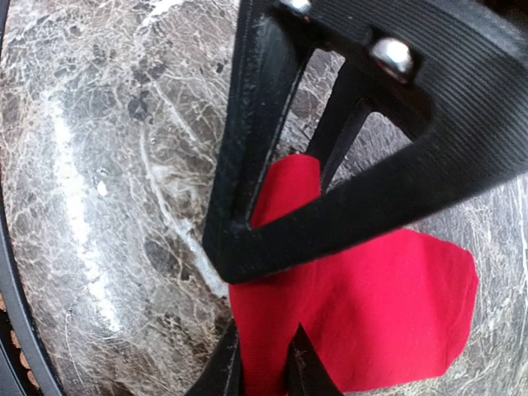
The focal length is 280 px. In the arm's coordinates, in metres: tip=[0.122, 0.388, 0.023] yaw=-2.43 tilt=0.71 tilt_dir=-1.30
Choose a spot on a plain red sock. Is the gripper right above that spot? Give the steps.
Plain red sock: pixel (384, 307)
Where the gripper would land: (259, 299)
Offset right in the image ≈ 0.060 m
Offset up in the image ≈ -0.016 m
Image right, in the arm's axes = (cos(yaw), sin(yaw)) = (cos(-2.43), sin(-2.43)) = (-0.757, -0.653)
Image up, in the arm's axes = (-sin(yaw), cos(yaw)) = (0.653, -0.757)
Move = offset right × image right + offset up × image up = 0.060 × (-0.757, -0.653) + (-0.016) × (0.653, -0.757) = (-0.056, -0.027) m
New position = tip + move = (0.122, 0.388) + (-0.056, -0.027) = (0.066, 0.361) m
Distance to move = √((-0.056)² + (-0.027)²) = 0.062 m
Lined up (within 0.02 m)? 0.062 ≥ 0.02, so no
